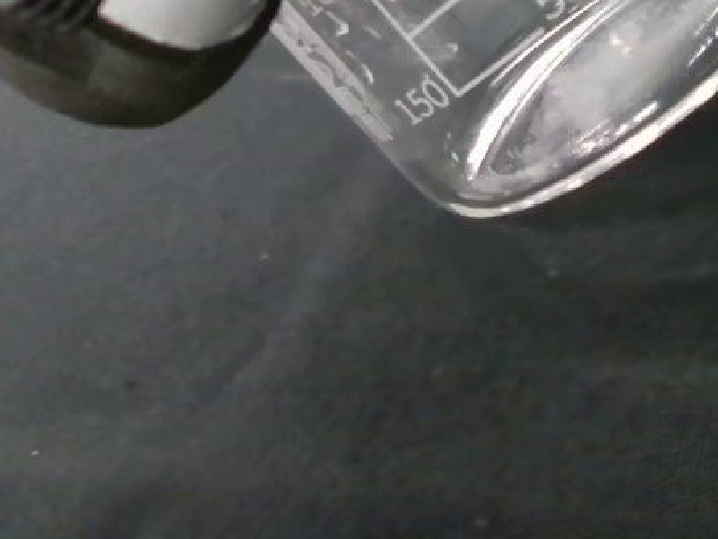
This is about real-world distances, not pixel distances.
Query: How far do you reckon the spot at pixel (x=374, y=218) is from the spot at pixel (x=424, y=201)?
Result: about 1.0 cm
Query: How far is the spot at pixel (x=536, y=197) from me, looking through this camera?
Result: about 14.2 cm
Query: Does the spot at pixel (x=292, y=412) or the spot at pixel (x=374, y=218) sit farther from the camera?
Result: the spot at pixel (x=374, y=218)
Query: Is the spot at pixel (x=504, y=401) nearer the camera than the spot at pixel (x=424, y=201) is?
Result: yes
Query: Taking 6 cm as the threshold, is the spot at pixel (x=620, y=340) beyond it from the camera?
Result: yes
Query: Please estimate how far the spot at pixel (x=536, y=197) lies from the spot at pixel (x=292, y=412).
Result: about 4.7 cm
Query: How far does the camera sit from the spot at pixel (x=570, y=132)?
Result: about 13.9 cm
